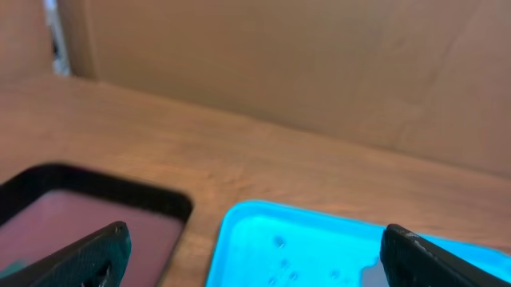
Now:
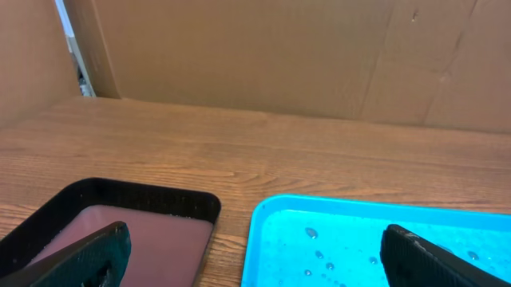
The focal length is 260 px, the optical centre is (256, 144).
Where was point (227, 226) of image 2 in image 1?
[197, 227]
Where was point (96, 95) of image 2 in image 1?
[71, 72]
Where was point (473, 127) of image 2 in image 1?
[435, 157]
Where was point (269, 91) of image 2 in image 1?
[253, 97]
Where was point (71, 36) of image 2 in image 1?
[51, 8]
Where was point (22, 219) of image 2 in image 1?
out of view
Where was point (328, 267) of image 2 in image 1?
[292, 277]
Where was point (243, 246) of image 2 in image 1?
[211, 249]
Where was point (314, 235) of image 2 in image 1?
[282, 244]
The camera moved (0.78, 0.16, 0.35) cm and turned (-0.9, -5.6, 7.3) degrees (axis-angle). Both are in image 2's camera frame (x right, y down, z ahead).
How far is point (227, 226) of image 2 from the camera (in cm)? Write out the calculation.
In image 1: (197, 227)
Lens distortion: small
Corrected for the turn = (197, 227) rotated by (0.9, 5.6, -7.3) degrees = (234, 226)
Disparity in x = 234 - 227 = 7 px, too small to triangulate
Estimated depth ≈ 31.3 cm
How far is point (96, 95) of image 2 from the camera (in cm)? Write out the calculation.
In image 1: (71, 72)
Lens distortion: small
Corrected for the turn = (71, 72) rotated by (0.9, 5.6, -7.3) degrees = (99, 93)
Disparity in x = 99 - 96 = 3 px, too small to triangulate
Estimated depth ≈ 78.1 cm
